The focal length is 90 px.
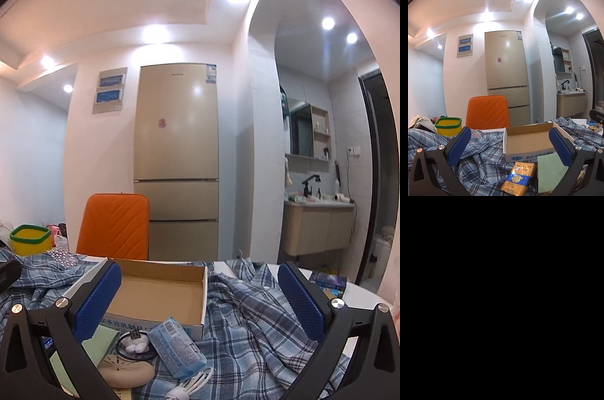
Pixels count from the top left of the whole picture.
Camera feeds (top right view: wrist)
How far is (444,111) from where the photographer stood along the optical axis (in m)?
2.981

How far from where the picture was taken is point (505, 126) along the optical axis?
2.137 feet

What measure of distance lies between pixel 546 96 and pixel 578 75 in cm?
125.9

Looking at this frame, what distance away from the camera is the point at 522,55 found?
109.9 centimetres

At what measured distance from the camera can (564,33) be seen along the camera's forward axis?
5.108ft

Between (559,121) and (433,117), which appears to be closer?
(559,121)

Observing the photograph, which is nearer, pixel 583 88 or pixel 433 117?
pixel 583 88

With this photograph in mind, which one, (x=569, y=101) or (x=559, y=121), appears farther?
(x=569, y=101)

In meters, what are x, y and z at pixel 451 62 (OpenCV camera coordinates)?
(-1.038, -0.688, 1.458)

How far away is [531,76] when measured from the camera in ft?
5.380

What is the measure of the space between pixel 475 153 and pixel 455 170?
0.306 ft

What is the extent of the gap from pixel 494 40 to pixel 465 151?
1217 mm

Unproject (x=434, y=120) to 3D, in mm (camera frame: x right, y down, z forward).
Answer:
(-2133, 662, 2104)

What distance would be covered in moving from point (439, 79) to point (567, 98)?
3.865 metres

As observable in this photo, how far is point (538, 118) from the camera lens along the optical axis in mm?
1487

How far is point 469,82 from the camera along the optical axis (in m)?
1.537

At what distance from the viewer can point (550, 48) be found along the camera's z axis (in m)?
1.202

